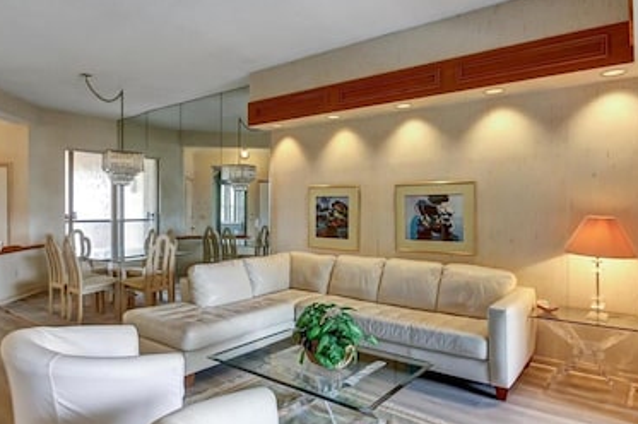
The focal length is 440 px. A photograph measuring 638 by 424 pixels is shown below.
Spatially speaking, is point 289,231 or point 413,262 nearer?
point 413,262

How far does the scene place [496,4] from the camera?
3.78 metres

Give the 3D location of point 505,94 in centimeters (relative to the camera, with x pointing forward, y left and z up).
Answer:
(398, -166, 102)

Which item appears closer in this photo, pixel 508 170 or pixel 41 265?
pixel 508 170

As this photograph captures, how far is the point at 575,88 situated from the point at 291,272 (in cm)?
324

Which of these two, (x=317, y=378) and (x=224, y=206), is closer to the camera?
(x=317, y=378)

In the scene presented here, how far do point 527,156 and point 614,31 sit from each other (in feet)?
3.55

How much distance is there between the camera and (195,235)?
302 inches

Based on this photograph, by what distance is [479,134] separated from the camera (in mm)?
4120

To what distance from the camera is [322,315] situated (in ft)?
8.41

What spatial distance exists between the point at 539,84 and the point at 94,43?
4.18m

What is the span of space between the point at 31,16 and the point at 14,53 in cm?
122

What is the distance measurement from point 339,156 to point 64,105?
16.2ft

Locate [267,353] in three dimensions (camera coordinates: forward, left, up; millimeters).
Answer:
(2918, 340, -955)

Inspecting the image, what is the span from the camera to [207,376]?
11.9 ft

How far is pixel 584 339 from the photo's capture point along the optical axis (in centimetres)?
354

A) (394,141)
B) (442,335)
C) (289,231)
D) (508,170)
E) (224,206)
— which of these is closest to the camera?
(442,335)

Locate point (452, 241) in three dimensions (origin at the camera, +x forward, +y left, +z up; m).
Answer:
(4.23, -1.29, -0.30)

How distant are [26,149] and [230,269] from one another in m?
4.94

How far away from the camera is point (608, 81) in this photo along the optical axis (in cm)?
351

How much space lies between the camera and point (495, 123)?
4.03m

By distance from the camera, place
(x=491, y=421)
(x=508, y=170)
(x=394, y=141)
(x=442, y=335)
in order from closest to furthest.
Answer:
1. (x=491, y=421)
2. (x=442, y=335)
3. (x=508, y=170)
4. (x=394, y=141)

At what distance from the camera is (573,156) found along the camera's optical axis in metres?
3.63
